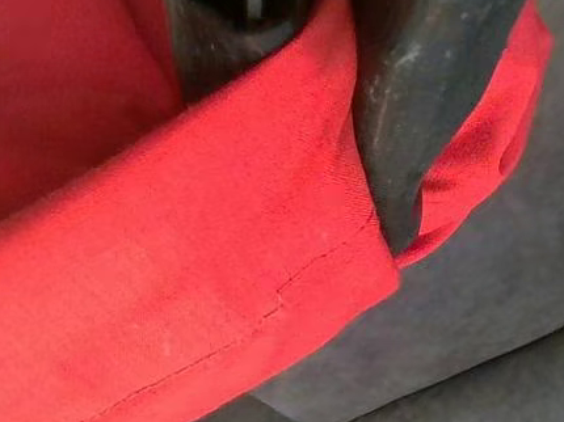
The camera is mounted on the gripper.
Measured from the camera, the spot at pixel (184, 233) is 5.8 cm away.
